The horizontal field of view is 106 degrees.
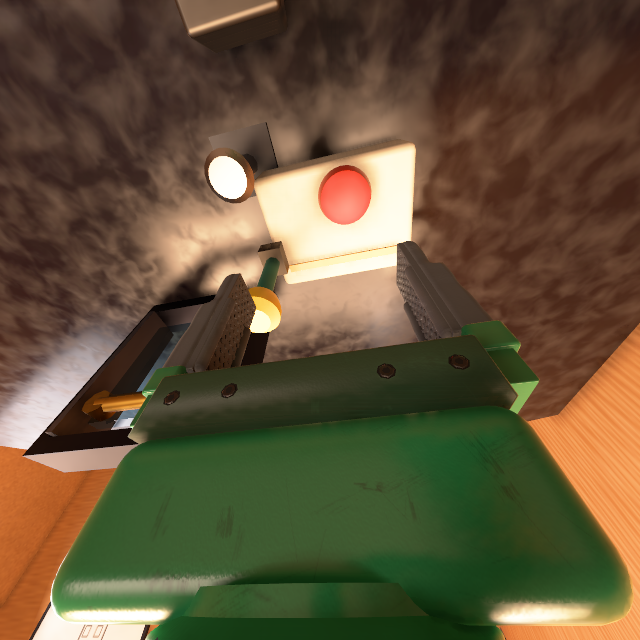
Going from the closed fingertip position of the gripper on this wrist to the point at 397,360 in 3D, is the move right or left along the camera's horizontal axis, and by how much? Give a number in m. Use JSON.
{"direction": "right", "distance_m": 0.021}

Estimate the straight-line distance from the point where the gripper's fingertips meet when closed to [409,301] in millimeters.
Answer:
56

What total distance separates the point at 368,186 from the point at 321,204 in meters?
0.052

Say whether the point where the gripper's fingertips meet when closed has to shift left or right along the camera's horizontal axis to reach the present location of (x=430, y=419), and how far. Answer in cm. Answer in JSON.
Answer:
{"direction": "right", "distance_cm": 2.3}

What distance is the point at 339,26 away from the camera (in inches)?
9.05

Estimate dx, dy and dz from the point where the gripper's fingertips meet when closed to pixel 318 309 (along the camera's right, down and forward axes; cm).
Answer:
(-0.3, 0.7, 30.2)

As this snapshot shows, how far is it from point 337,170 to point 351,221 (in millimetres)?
52

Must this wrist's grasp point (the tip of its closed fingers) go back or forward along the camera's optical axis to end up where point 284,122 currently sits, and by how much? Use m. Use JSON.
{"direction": "forward", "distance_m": 0.124}

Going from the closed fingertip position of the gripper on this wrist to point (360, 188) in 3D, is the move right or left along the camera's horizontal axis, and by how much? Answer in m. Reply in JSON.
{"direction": "right", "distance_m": 0.042}

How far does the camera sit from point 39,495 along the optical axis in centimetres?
215.0

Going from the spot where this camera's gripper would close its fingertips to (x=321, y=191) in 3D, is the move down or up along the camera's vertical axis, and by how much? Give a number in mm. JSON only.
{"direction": "up", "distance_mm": 110}

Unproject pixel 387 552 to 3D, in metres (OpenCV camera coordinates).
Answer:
(0.010, 0.035, 0.036)

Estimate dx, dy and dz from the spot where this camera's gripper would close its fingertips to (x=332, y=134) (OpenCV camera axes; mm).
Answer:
(15, -194, 132)

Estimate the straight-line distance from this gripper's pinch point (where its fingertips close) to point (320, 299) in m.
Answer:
0.287

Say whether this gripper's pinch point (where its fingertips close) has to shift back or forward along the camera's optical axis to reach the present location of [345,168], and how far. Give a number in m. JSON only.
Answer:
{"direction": "forward", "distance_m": 0.091}

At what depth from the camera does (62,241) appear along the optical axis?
365 mm

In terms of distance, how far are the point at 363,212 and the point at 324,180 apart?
5.4cm

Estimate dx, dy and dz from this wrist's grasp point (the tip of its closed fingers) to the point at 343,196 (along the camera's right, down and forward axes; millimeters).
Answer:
(25, -104, 101)

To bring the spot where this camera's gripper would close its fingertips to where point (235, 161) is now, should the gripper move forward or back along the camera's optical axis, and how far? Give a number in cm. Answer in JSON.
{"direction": "forward", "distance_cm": 6.9}

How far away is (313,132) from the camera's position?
0.924 ft
